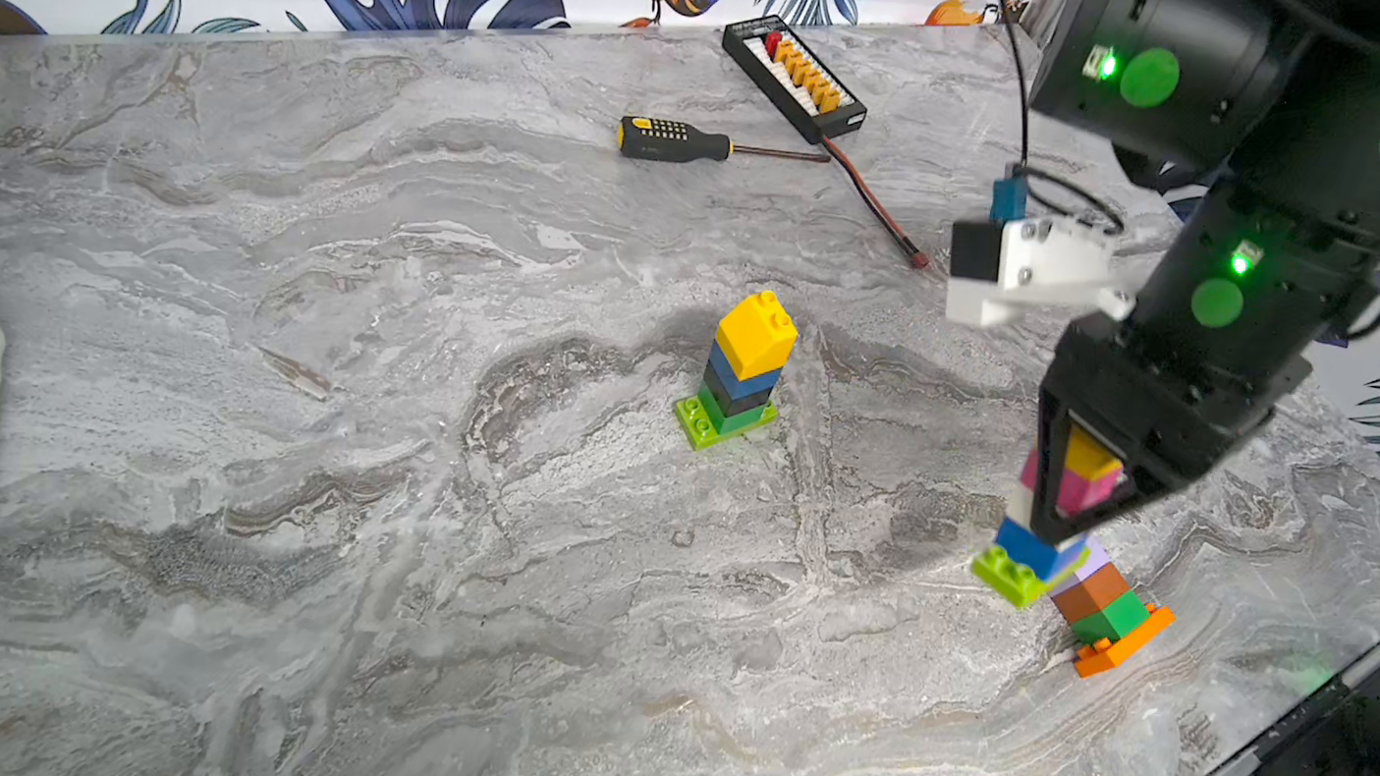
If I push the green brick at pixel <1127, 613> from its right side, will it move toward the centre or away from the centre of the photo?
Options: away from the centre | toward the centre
toward the centre

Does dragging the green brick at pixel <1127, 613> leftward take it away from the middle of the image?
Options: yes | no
no

